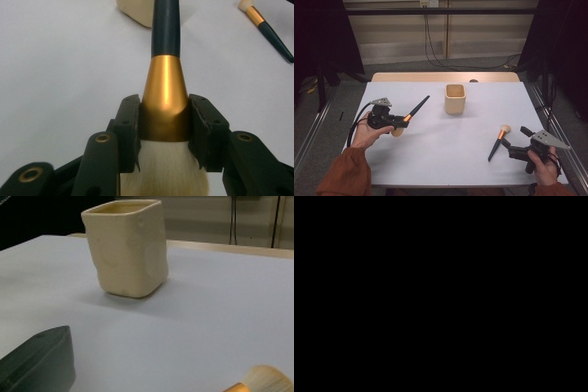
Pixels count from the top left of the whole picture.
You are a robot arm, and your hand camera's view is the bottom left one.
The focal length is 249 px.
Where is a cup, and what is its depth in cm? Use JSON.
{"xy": [127, 246], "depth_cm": 28.3}
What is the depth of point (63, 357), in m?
0.08
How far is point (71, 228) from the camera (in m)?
1.30
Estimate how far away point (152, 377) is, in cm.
21.4
